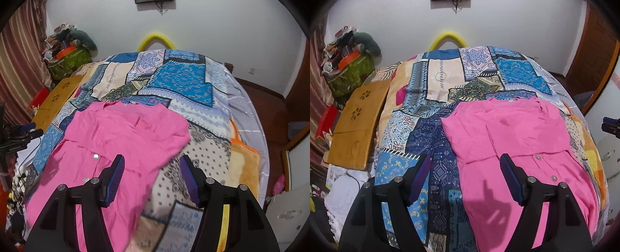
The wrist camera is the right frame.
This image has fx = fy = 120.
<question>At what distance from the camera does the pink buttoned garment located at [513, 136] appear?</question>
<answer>250 millimetres</answer>
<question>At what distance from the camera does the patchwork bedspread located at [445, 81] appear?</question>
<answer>502 millimetres</answer>
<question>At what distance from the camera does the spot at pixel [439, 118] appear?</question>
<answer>334 millimetres</answer>
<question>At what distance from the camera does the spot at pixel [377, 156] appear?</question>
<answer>327 millimetres</answer>
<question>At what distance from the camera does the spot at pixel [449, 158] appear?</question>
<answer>243 millimetres</answer>
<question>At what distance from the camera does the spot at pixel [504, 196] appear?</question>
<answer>172 millimetres</answer>
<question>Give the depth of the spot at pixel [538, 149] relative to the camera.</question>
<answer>226 millimetres</answer>
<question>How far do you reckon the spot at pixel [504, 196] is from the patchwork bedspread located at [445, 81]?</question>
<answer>481 millimetres</answer>
